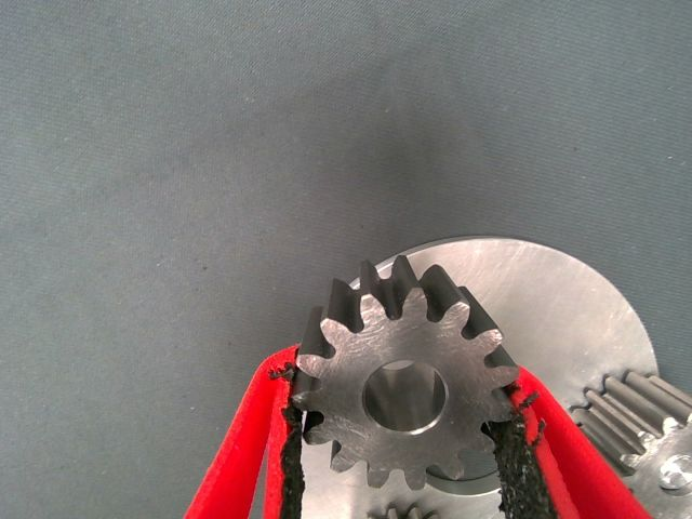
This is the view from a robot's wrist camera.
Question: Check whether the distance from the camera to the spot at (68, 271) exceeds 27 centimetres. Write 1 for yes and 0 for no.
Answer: 0

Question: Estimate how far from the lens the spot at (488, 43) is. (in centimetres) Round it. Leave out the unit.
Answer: 13

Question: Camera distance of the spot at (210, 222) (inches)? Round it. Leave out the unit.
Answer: 5

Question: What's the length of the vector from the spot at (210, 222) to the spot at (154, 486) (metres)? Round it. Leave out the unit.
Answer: 0.10

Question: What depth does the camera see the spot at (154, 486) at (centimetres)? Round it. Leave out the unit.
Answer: 15

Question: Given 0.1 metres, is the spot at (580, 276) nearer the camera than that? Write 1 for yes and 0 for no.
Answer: 0

